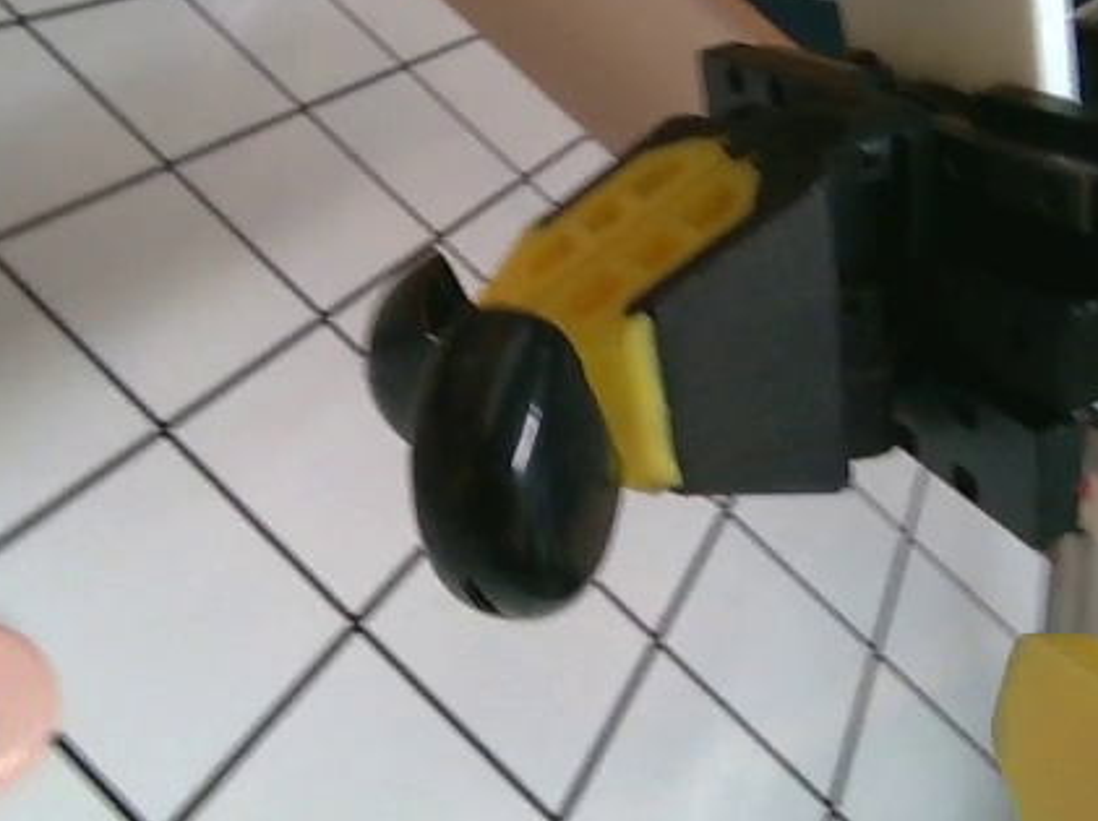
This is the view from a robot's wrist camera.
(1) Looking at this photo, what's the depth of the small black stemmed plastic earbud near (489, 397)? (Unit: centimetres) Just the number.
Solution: 13.4
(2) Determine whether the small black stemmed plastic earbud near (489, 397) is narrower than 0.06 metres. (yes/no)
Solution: yes
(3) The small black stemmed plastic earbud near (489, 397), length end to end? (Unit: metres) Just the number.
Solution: 0.056
